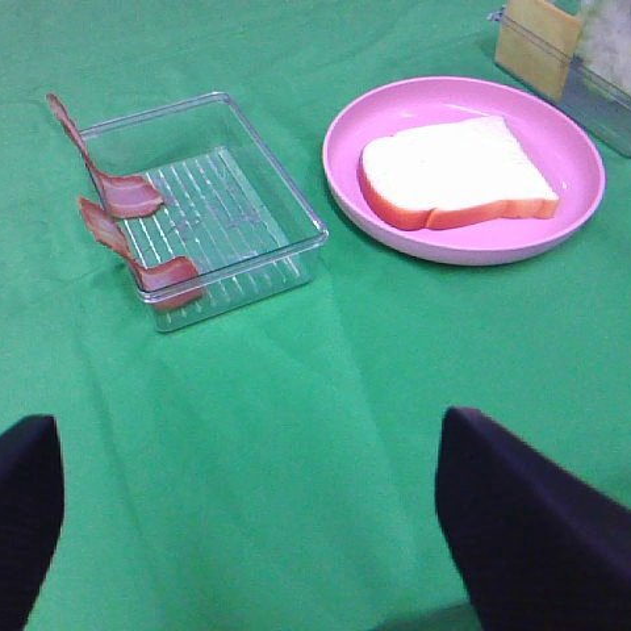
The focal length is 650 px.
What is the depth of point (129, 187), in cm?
53.7
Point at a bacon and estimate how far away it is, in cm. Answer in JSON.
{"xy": [132, 197], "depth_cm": 52.9}
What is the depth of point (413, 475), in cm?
37.2
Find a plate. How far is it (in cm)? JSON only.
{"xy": [560, 150], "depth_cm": 52.8}
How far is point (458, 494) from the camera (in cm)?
11.1
